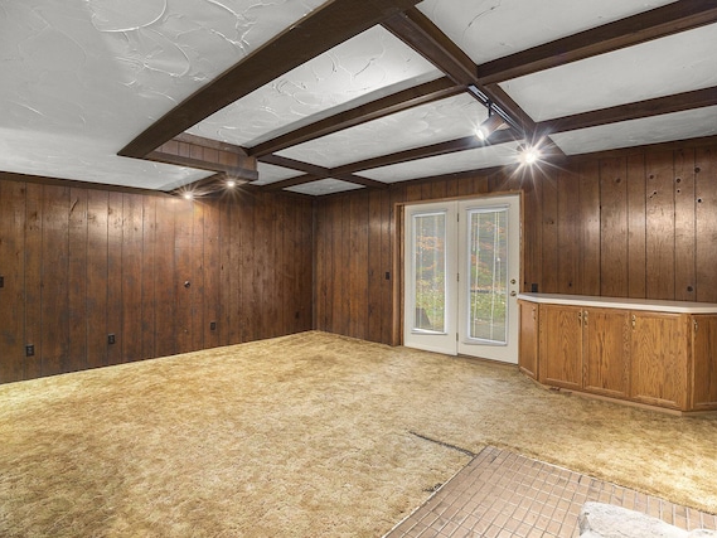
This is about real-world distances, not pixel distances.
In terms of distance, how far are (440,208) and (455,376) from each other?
2.25m

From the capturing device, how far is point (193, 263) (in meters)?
5.31

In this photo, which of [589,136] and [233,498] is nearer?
[233,498]

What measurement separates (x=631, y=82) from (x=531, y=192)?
2.10 meters

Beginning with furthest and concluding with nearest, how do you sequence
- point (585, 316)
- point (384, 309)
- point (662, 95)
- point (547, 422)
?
point (384, 309) → point (585, 316) → point (547, 422) → point (662, 95)

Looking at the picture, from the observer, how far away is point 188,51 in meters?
1.76

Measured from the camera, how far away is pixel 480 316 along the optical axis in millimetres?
4814

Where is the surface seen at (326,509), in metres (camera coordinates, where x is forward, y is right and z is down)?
(1.95, -0.17, 1.25)

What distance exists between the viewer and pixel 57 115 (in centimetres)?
245

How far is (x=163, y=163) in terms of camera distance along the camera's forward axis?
3.35 metres

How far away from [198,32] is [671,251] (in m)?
4.25

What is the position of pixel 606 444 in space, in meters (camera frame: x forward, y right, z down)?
(2.66, 1.74, 1.23)

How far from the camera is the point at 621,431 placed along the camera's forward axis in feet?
9.39

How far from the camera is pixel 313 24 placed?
4.92 ft

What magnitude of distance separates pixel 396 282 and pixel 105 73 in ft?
14.1

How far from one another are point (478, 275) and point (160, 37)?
163 inches

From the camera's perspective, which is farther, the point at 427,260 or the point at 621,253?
the point at 427,260

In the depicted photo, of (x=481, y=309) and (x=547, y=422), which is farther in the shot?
(x=481, y=309)

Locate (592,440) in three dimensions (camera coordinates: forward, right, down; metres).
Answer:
(2.72, 1.67, 1.23)

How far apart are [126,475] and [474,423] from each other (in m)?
2.44

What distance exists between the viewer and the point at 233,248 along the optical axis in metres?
5.70

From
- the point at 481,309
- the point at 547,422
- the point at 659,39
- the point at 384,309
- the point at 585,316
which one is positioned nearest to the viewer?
the point at 659,39

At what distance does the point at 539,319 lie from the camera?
3.88 m
